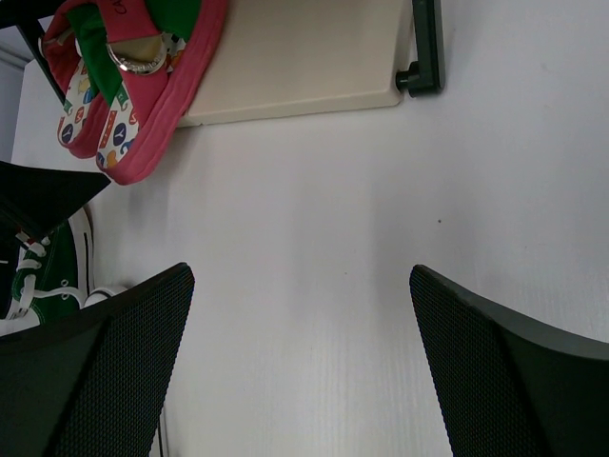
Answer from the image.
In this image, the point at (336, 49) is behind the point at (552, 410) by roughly 24.4 centimeters.
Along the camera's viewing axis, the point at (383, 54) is 28.3 centimeters out.
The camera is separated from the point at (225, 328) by 36.0 centimeters.
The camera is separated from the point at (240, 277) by 35.9 centimeters.
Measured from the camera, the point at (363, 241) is 29.7 centimeters away.
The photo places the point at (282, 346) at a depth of 32.2 centimeters.
